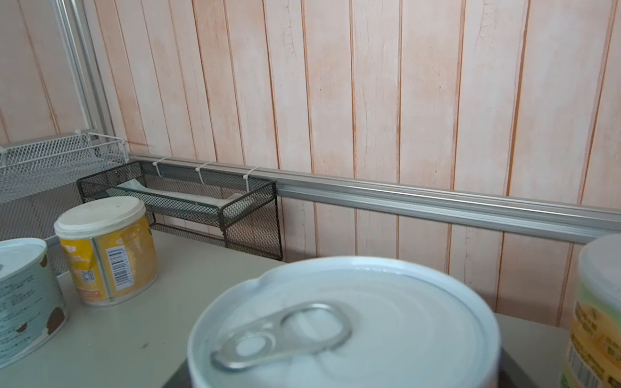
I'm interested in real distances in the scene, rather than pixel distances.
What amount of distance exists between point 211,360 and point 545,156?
404 millimetres

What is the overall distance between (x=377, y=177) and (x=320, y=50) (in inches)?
7.56

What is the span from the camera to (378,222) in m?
0.48

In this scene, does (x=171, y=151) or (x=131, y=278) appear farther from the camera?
(x=171, y=151)

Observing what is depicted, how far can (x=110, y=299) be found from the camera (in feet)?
1.01

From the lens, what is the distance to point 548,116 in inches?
12.78

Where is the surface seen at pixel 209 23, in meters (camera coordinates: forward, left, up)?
(0.523, 0.164, 0.264)

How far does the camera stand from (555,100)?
31.6cm

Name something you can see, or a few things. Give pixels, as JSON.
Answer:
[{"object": "orange-labelled can", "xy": [343, 347]}]

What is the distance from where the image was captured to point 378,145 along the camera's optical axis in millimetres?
444

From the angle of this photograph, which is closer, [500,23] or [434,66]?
[500,23]

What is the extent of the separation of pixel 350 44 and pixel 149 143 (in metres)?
0.48

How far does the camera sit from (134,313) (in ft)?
0.98

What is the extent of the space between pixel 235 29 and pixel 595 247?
51.6cm

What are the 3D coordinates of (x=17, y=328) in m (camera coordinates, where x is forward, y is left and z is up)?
(0.261, 0.211, -0.091)

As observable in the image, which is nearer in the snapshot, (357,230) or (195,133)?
(357,230)

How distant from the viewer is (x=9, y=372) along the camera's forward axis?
256 mm

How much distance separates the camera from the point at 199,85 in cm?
57.5
